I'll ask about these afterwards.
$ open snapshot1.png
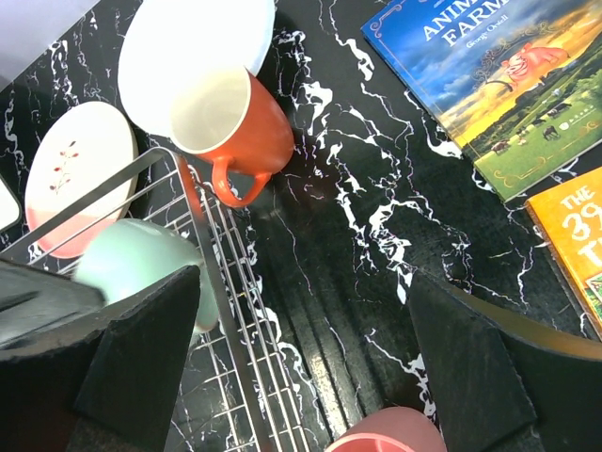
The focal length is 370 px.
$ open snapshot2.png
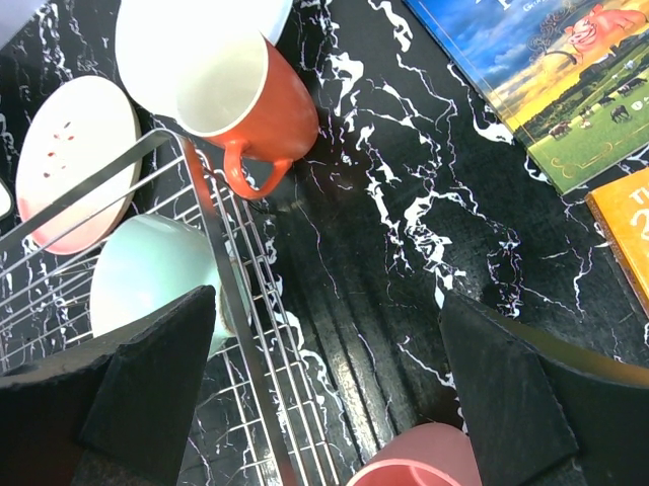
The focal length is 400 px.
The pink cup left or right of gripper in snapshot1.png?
right
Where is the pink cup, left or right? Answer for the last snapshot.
right
